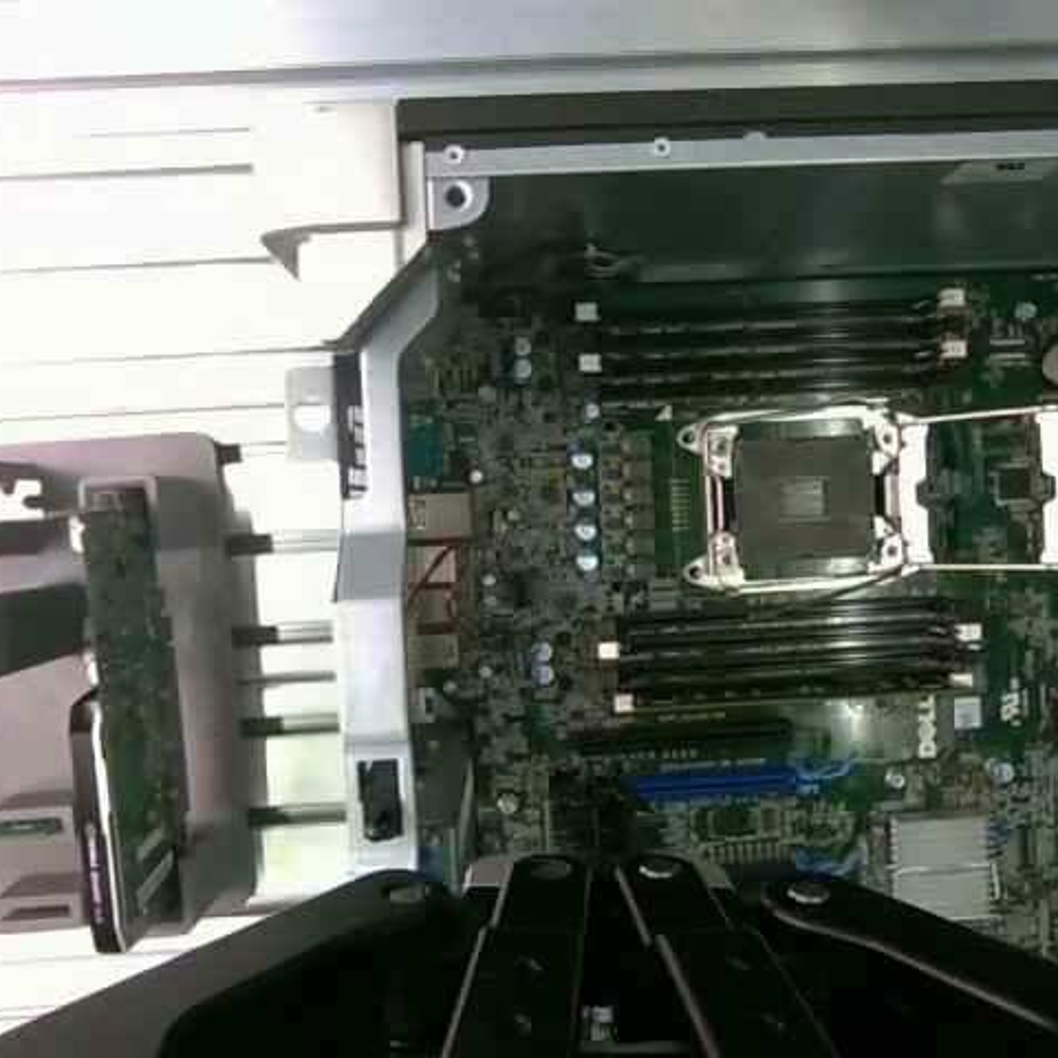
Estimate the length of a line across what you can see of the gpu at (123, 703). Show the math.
True size: about 16.4 cm
Endpoints: (110, 489), (139, 937)
Apparent size = sqrt((139 - 110)^2 + (937 - 489)^2) = 449 px
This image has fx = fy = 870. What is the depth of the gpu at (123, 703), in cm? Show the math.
Depth = focal length * true size / apparent size = 870 * 16.4 / 449 = 31.8 cm
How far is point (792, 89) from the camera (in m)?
0.208
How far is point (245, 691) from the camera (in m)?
0.376
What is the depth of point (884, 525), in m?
0.361
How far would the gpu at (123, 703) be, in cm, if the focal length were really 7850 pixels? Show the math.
Depth = focal length * true size / apparent size = 7850 * 16.4 / 449 = 286.7 cm
